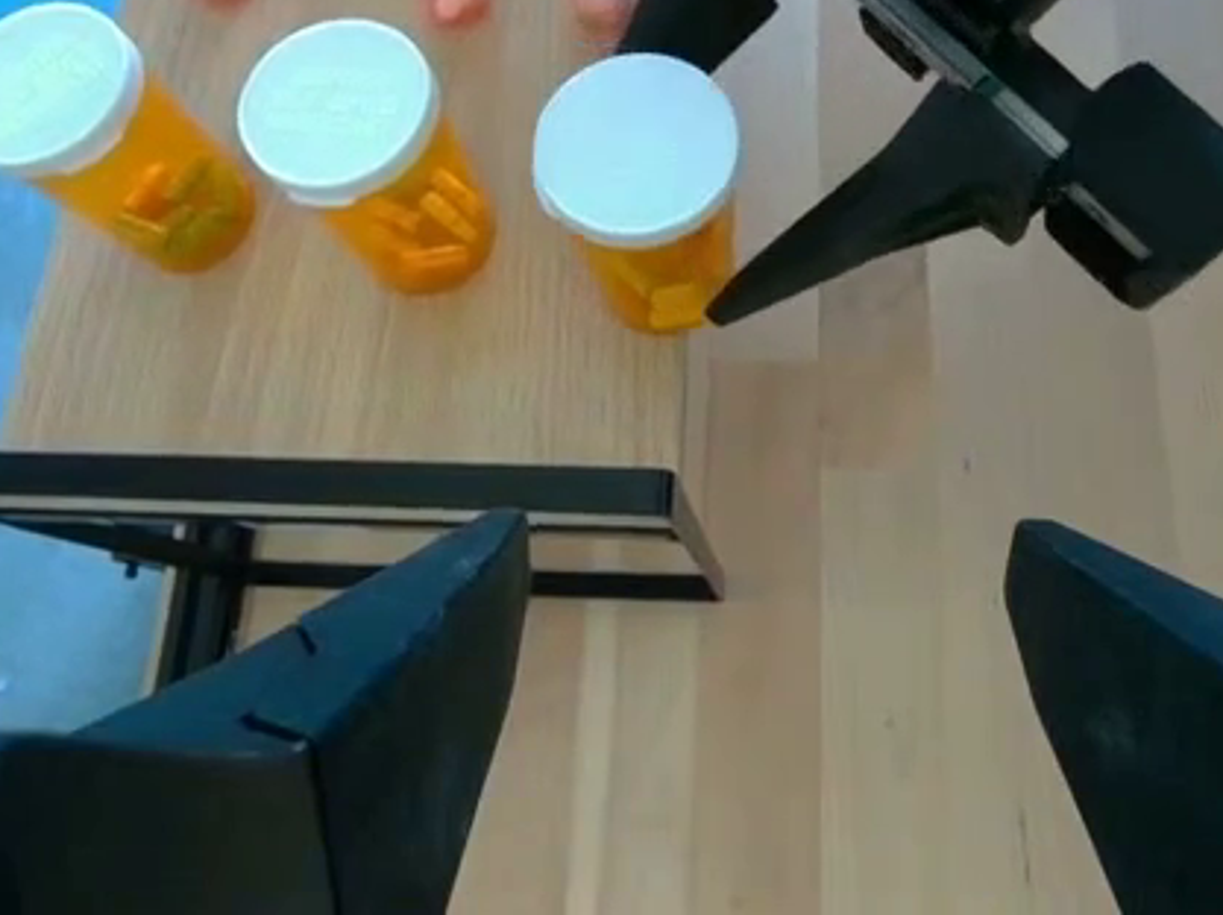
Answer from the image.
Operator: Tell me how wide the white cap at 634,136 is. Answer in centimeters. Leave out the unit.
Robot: 4.6
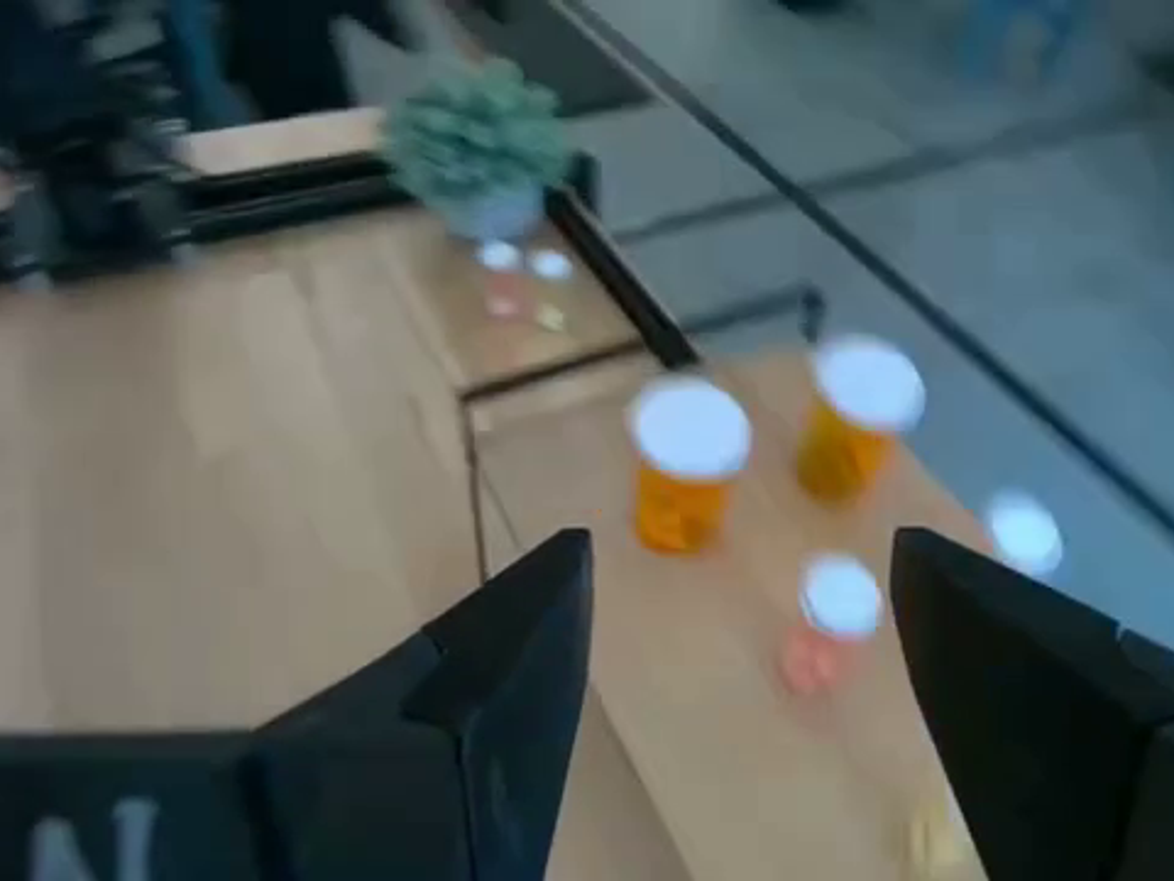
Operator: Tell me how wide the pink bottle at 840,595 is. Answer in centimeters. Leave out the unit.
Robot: 2.3
